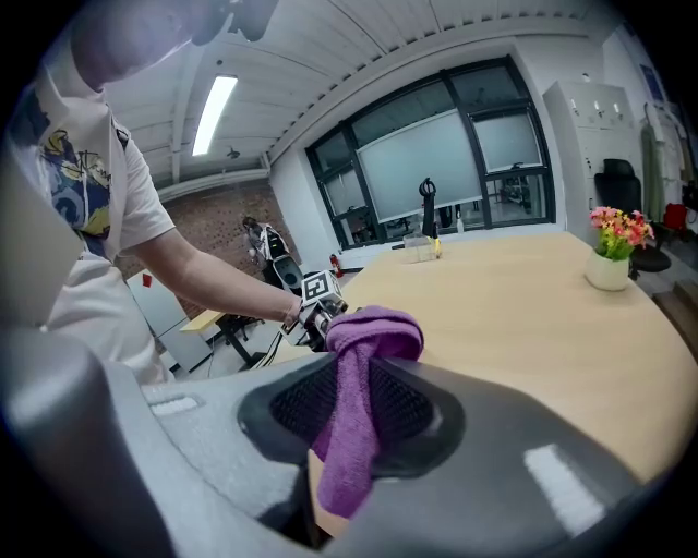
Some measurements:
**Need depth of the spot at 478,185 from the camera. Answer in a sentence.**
The photo places the spot at 478,185 at a depth of 1.66 m.

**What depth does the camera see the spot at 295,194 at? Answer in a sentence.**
Looking through the camera, the spot at 295,194 is about 2.86 m away.

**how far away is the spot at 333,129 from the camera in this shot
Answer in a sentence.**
The estimated depth of the spot at 333,129 from the camera is 2.19 m.

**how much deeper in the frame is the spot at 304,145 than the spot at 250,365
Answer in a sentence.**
From the viewpoint, the spot at 304,145 is farther than the spot at 250,365 by approximately 1.10 m.

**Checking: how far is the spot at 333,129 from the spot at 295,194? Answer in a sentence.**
The Euclidean distance from the spot at 333,129 to the spot at 295,194 measures 1.35 m.

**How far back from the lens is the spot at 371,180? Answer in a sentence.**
From where the picture was taken, the spot at 371,180 is about 2.37 m away.

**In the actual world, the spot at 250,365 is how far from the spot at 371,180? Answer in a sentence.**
The 3D distance between the spot at 250,365 and the spot at 371,180 comes to 2.89 m.

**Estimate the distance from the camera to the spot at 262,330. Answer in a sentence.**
In camera coordinates, the spot at 262,330 has a depth of 2.09 m.

